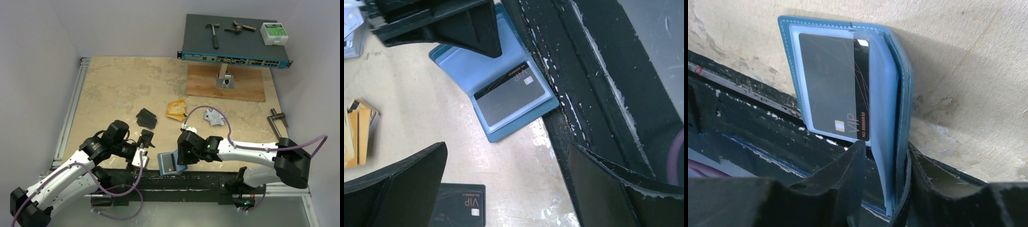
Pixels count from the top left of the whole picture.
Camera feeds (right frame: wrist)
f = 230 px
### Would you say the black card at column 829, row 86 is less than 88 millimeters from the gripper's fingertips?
Yes

